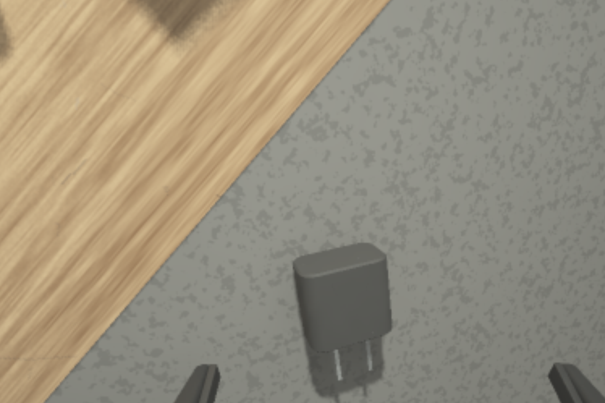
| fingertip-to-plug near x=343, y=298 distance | 1.0 inches |
